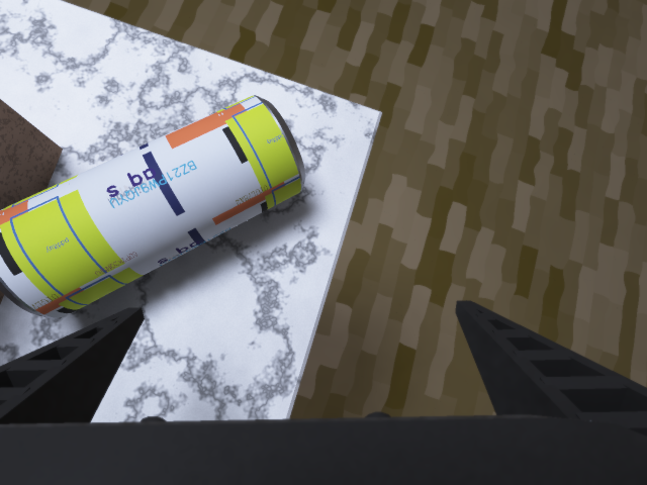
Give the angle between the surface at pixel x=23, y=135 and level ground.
About 90 deg.
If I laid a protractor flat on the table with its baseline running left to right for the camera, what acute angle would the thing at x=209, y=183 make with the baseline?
About 31 deg.
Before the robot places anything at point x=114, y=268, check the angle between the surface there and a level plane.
About 60 deg.
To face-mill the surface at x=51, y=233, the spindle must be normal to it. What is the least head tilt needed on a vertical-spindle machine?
About 6 deg.
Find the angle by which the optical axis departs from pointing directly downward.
About 14 deg.
